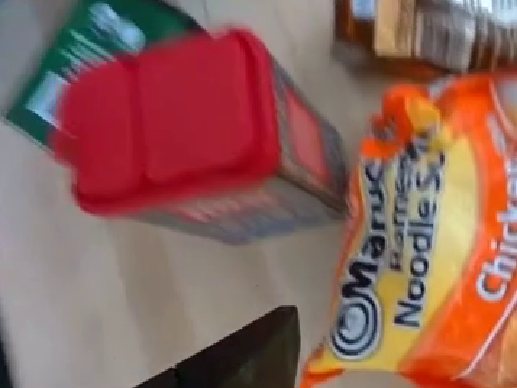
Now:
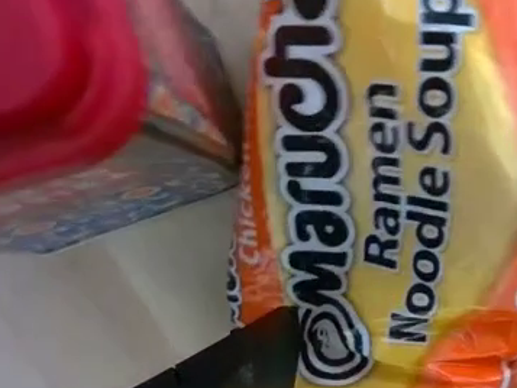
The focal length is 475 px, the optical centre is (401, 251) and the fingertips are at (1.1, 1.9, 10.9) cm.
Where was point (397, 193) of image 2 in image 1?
[401, 224]
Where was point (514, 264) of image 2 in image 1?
[475, 261]
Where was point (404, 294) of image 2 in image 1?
[407, 287]
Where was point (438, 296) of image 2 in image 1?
[427, 286]
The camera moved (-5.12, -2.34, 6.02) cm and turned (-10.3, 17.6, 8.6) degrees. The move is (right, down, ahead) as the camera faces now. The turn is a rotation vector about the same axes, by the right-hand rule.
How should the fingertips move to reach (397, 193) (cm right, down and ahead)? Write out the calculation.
Same point in image 1: (401, 224)
Lens distortion: small
Without the rotation = (401, 224) rotated by (10.3, -17.6, -8.6) degrees = (237, 144)
Shift in x = 237 - 397 = -160 px
Pixels from centre = 237 - 401 = -164 px
Depth = (focal length · move right - pixels from centre · move ahead) / shift = (475 · (-5.12) - (-164) · 6.02) / (-160) = (-2432 - (-987.28)) / (-160) = -1444.72 / (-160) = 9.0 cm
Right of the camera = (x - centre x) · depth / focal length = (397 - 401) · 9.0 / 475 = -0.1 cm
Down from the camera = (y - centre y) · depth / focal length = (193 - 251) · 9.0 / 475 = -1.1 cm
From the fingertips = (right, down, depth) - fingertips = (-0.1, -1.1, 9.0) - (1.1, 1.9, 10.9) = (-1.2, -3.0, -1.9) cm
Between the fingers? no
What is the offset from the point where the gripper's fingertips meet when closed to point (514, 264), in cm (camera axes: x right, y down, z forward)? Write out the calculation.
Same point in image 1: (475, 261)
Lens distortion: small
Without the rotation = (475, 261) rotated by (10.3, -17.6, -8.6) degrees = (322, 174)
Shift in x = 322 - 514 = -192 px
Pixels from centre = 322 - 401 = -79 px
Depth = (focal length · move right - pixels from centre · move ahead) / shift = (475 · (-5.12) - (-79) · 6.02) / (-192) = (-2432 - (-475.58)) / (-192) = -1956.42 / (-192) = 10.2 cm
Right of the camera = (x - centre x) · depth / focal length = (514 - 401) · 10.2 / 475 = 2.4 cm
Down from the camera = (y - centre y) · depth / focal length = (264 - 251) · 10.2 / 475 = 0.3 cm
From the fingertips = (right, down, depth) - fingertips = (2.4, 0.3, 10.2) - (1.1, 1.9, 10.9) = (1.3, -1.6, -0.7) cm
Between the fingers? maybe
